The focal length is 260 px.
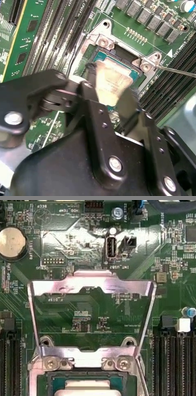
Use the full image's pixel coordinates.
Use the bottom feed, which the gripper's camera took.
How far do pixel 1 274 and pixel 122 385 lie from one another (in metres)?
0.11

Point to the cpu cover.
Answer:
(90,285)

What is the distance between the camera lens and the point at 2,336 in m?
0.16

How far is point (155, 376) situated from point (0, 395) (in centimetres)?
10.1

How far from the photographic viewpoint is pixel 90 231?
17.8 cm

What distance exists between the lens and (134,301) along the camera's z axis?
0.578 feet

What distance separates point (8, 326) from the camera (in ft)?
0.50

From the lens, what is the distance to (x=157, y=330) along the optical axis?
0.17 meters

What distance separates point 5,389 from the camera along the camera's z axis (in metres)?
0.16

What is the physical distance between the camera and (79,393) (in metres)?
0.16

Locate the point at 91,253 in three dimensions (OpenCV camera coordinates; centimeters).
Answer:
(-0.5, -2.9, 17.7)

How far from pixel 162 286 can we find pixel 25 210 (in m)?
0.11

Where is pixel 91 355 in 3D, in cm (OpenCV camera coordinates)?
(-0.4, 3.7, 16.4)

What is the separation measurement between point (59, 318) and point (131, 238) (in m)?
0.07

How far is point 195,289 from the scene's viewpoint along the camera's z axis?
18.1 centimetres
